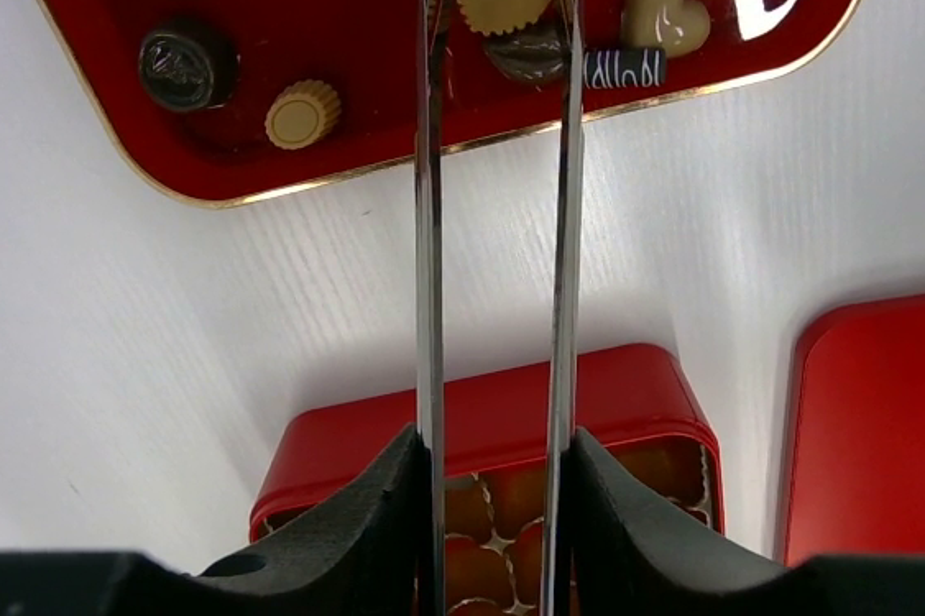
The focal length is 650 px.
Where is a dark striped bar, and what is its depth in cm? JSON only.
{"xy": [621, 69], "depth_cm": 20.2}
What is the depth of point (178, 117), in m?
0.218
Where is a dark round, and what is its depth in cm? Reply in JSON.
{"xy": [184, 66], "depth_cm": 19.8}
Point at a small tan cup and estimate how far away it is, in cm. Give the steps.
Location: (303, 114)
Opposite edges: (273, 144), (330, 87)
Apparent span = √((330 - 273)² + (144 - 87)²) = 81 px
Physical span ≈ 2.6 cm
Depth = focal length · physical span / apparent span = 650 · 2.6 / 81 = 20.9 cm
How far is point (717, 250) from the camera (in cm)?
25.4
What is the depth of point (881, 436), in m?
0.303
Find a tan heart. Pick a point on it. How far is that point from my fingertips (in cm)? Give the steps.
Where the fingertips would meet: pixel (494, 439), depth ≈ 14.9 cm
Tan heart: pixel (664, 12), depth ≈ 19.7 cm
Ahead = object depth - fingertip depth = 19.7 - 14.9 = 4.8 cm
Right of the fingertips ≈ 5.1 cm
Down from the fingertips ≈ -12.5 cm
Total distance = √(ahead² + right² + down²) = √(4.8² + 5.1² + (-12.5)²) = 14.3 cm
